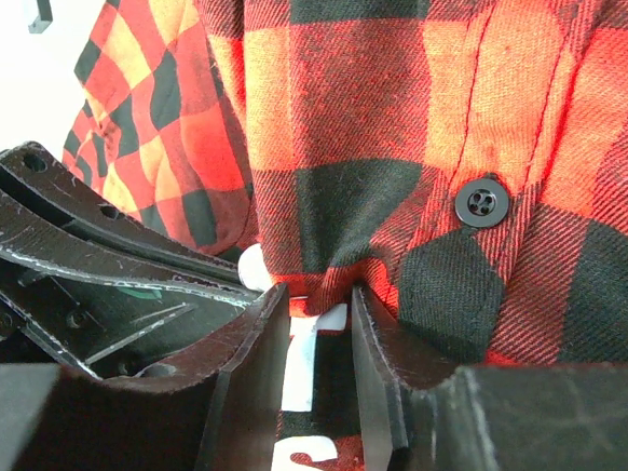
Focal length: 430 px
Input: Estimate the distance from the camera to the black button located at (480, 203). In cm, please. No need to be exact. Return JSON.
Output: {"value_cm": 10}
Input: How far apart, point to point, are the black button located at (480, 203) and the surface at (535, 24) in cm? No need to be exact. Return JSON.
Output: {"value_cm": 4}
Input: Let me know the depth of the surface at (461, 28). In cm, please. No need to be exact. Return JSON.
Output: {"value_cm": 10}
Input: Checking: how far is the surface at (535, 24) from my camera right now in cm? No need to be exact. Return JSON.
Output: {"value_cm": 9}
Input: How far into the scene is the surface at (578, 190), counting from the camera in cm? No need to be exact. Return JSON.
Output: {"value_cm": 9}
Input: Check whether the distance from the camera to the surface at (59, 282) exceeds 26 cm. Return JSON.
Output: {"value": false}
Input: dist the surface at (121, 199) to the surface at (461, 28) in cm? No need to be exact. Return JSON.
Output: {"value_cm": 28}
